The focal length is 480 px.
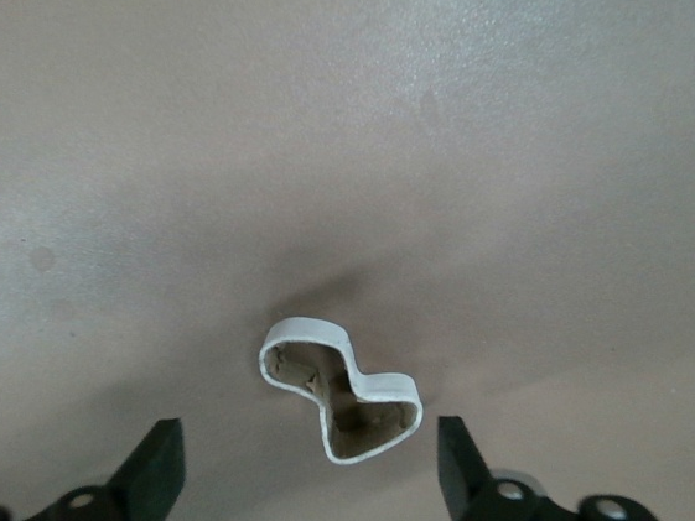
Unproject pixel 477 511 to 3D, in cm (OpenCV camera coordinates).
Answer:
(2.7, 5.3, 10.0)

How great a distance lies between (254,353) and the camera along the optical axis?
180 mm

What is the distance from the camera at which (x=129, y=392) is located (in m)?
0.18

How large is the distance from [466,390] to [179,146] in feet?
0.45

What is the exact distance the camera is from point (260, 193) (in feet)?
0.54

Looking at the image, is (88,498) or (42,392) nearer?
(88,498)

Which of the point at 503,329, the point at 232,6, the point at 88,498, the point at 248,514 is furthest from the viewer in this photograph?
the point at 248,514

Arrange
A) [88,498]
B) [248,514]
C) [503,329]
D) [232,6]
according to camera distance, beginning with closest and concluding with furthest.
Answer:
[88,498] → [232,6] → [503,329] → [248,514]

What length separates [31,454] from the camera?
0.19 meters

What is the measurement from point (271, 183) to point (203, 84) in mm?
39

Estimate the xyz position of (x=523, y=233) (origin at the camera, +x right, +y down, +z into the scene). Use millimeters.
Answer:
(62, -10, 168)

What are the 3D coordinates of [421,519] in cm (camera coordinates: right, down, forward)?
(3.1, 10.7, 19.8)

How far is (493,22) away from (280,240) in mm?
100

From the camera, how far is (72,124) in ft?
0.52

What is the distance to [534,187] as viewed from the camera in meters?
0.16

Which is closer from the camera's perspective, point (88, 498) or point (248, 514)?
point (88, 498)

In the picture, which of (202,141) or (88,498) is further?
(202,141)

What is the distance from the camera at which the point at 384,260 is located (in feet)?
0.56

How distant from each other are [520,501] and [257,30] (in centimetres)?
15.1

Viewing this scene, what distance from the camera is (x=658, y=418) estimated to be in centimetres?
18.6

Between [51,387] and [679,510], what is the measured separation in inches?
10.09

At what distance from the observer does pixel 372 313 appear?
0.577ft

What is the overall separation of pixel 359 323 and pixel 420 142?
0.07 metres
